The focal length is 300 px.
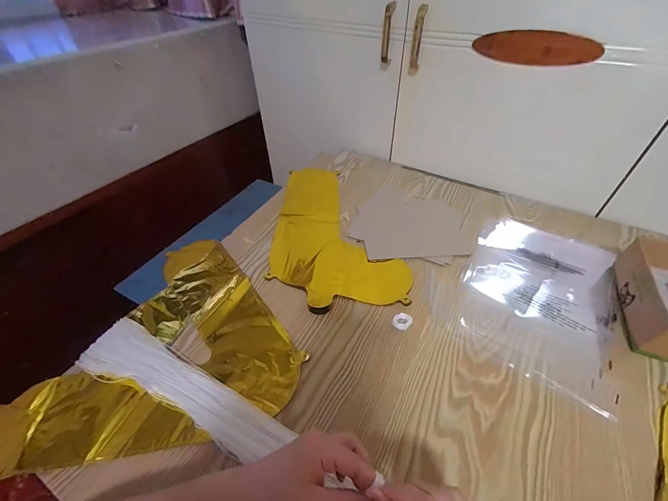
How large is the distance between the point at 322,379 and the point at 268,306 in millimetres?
147

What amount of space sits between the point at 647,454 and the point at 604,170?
49.8cm

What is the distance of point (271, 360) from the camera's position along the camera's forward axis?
1.366 ft

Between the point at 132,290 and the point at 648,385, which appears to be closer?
the point at 648,385

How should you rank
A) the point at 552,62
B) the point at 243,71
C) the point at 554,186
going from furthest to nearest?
the point at 243,71 → the point at 554,186 → the point at 552,62

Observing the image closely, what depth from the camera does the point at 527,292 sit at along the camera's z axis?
0.487 meters

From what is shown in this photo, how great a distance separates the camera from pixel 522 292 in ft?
1.602

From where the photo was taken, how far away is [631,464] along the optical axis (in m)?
0.332

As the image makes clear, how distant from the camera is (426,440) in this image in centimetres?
34.9

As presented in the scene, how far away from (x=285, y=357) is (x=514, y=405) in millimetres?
298

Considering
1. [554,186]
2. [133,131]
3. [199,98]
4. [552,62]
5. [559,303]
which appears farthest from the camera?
[199,98]

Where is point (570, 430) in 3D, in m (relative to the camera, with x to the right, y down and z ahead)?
(0.279, 0.213, 0.356)

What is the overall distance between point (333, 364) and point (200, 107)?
3.246ft

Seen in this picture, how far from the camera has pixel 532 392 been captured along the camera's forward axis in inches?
15.23

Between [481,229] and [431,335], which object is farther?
[481,229]

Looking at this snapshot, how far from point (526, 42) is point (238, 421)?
0.749 meters

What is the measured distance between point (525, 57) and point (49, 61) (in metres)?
0.945

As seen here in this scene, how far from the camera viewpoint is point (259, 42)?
0.848m

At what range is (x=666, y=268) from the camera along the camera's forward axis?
490 millimetres

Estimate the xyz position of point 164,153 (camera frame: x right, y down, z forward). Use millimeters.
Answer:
(-533, -306, 949)

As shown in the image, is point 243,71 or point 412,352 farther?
point 243,71

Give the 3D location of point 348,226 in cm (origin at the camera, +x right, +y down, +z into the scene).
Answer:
(2.9, -4.8, 61.4)

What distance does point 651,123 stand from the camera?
1.709 feet
